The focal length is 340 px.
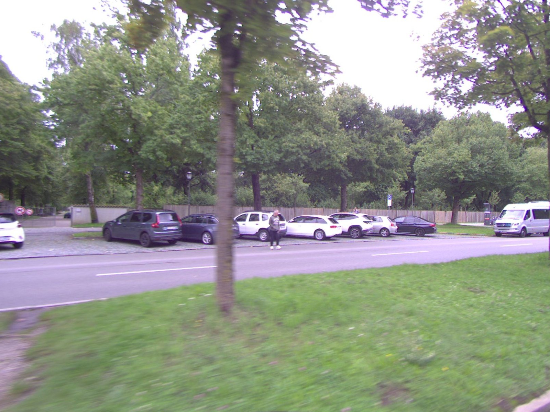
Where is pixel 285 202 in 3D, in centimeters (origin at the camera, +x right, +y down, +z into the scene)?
(119, -39, 3878)

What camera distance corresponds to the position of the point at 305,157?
19.4 m

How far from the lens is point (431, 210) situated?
5171cm

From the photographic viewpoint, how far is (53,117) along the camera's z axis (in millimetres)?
18929

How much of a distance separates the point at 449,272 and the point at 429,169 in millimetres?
30842

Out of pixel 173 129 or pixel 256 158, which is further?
pixel 256 158

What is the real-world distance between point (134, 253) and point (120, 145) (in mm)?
9569

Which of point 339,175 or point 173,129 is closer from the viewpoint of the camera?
point 173,129

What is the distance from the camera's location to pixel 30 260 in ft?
34.7

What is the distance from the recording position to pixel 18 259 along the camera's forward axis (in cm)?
1093

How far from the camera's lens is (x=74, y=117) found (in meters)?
18.7

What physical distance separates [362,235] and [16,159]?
3130 cm

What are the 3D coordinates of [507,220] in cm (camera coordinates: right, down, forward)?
(1789, 107, 2566)

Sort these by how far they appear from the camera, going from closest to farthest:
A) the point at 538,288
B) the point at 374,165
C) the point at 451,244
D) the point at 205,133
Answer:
the point at 538,288
the point at 451,244
the point at 205,133
the point at 374,165

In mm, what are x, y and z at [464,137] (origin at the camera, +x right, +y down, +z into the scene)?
(20602, -7181, 36406)

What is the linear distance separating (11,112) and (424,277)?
20101 millimetres

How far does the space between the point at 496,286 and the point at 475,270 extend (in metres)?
1.43

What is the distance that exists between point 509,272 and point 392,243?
31.9 ft

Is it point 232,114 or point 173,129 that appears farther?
point 173,129

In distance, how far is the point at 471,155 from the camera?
32.9m

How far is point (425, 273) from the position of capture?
21.5 ft

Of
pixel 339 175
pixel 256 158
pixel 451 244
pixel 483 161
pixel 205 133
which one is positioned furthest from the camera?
pixel 483 161

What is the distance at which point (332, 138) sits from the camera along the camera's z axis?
20.2 metres
